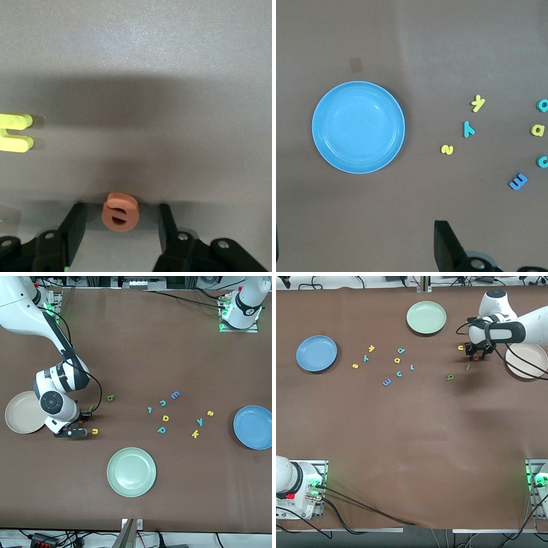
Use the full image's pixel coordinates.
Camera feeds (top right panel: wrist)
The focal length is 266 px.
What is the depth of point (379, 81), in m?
0.573
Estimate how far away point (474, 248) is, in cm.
60.5
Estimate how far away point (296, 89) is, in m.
0.579
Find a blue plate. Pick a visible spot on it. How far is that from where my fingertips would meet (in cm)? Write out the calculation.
Where the fingertips would meet: at (357, 226), depth ≈ 16.4 cm
Blue plate: at (357, 127), depth ≈ 57.9 cm
Forward = object depth − fingertip depth = 57.9 − 16.4 = 41.5 cm
Right of the fingertips ≈ -2.5 cm
Down from the fingertips ≈ -6.1 cm
Straight-line distance = √(forward² + right² + down²) = √(41.5² + (-2.5)² + (-6.1)²) = 42.0 cm
